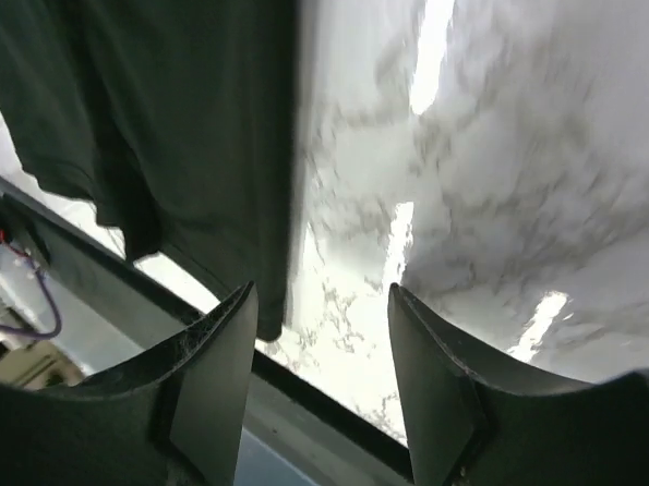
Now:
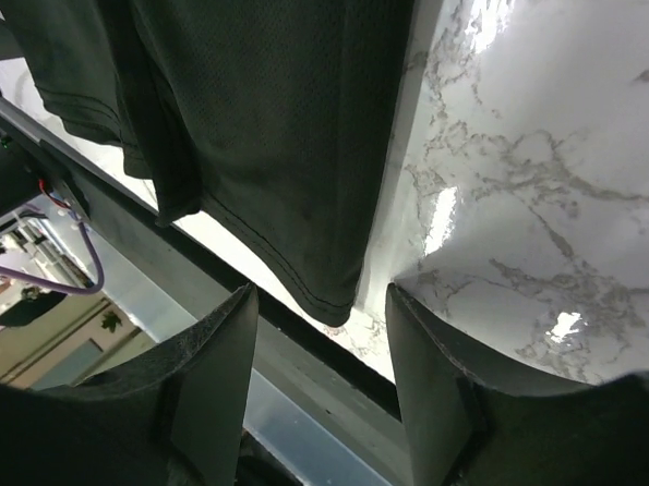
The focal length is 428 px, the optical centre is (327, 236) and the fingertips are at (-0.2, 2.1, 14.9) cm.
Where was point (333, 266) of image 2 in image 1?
[263, 291]
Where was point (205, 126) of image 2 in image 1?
[165, 190]
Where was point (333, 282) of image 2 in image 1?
[264, 305]
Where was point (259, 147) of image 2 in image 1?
[205, 205]
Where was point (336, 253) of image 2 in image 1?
[264, 280]
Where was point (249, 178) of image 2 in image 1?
[198, 227]
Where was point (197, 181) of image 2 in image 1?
[158, 230]
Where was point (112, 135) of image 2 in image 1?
[84, 192]
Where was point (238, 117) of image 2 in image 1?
[190, 184]
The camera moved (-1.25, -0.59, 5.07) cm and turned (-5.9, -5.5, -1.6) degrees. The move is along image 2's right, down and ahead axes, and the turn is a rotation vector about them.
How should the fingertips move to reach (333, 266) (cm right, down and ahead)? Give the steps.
Match in image 1: (263, 291)
Lens distortion: small
Without the rotation = (263, 291) rotated by (5.9, 5.5, 1.6) degrees = (304, 245)
Parallax in x = 304 - 333 = -29 px
Pixels from centre = 304 - 327 = -23 px
Depth = (focal length * move right - pixels from centre * move ahead) / parallax = (428 * (-1.25) - (-23) * 5.07) / (-29) = (-535 - (-116.61)) / (-29) = -418.39 / (-29) = 14.4 cm
Right of the camera = (x - centre x) * depth / focal length = (333 - 327) * 14.4 / 428 = 0.2 cm
Down from the camera = (y - centre y) * depth / focal length = (266 - 236) * 14.4 / 428 = 1.0 cm
From the fingertips = (right, down, depth) - fingertips = (0.2, 1.0, 14.4) - (-0.2, 2.1, 14.9) = (0.4, -1.1, -0.5) cm
Between the fingers? maybe
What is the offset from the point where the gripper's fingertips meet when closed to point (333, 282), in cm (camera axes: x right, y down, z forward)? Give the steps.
Match in image 1: (264, 305)
Lens distortion: small
Without the rotation = (264, 305) rotated by (5.9, 5.5, 1.6) degrees = (305, 259)
Parallax in x = 305 - 333 = -28 px
Pixels from centre = 305 - 327 = -22 px
Depth = (focal length * move right - pixels from centre * move ahead) / parallax = (428 * (-1.25) - (-22) * 5.07) / (-28) = (-535 - (-111.54)) / (-28) = -423.46 / (-28) = 15.1 cm
Right of the camera = (x - centre x) * depth / focal length = (333 - 327) * 15.1 / 428 = 0.2 cm
Down from the camera = (y - centre y) * depth / focal length = (282 - 236) * 15.1 / 428 = 1.6 cm
From the fingertips = (right, down, depth) - fingertips = (0.2, 1.6, 15.1) - (-0.2, 2.1, 14.9) = (0.4, -0.5, 0.2) cm
Between the fingers? yes
